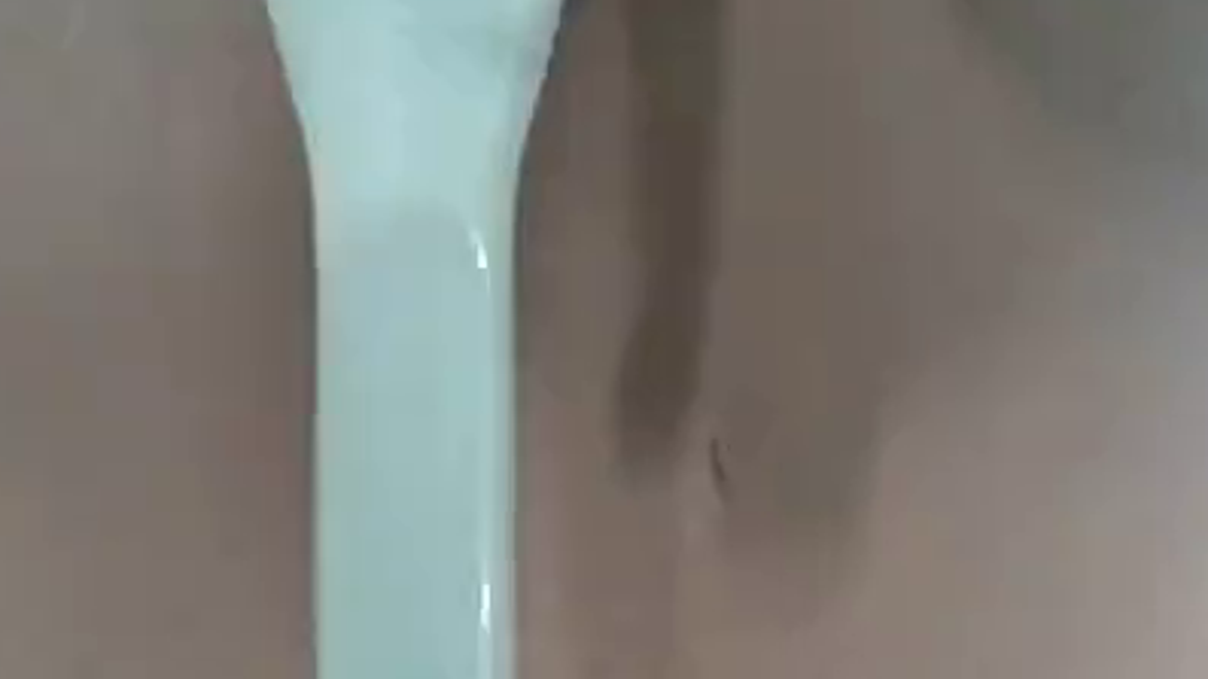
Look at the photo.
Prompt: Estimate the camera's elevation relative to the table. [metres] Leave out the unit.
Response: 0.196

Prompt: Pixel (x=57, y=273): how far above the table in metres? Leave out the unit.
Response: 0.000

